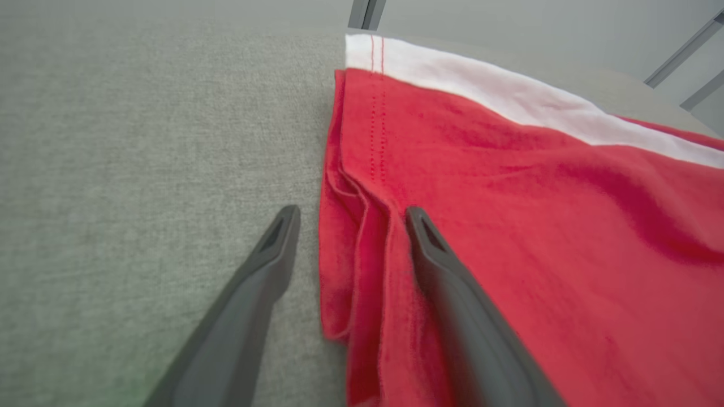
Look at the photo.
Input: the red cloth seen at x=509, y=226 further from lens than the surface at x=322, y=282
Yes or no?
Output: yes
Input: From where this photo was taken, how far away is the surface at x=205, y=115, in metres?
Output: I'd say 0.116 metres.
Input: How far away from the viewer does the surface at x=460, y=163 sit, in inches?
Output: About 4.9 inches.
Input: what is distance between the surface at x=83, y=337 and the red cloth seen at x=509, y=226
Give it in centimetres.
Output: It's about 13.8 centimetres.
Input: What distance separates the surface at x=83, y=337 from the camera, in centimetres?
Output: 6.4 centimetres, roughly.
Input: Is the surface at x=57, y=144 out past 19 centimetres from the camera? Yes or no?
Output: no
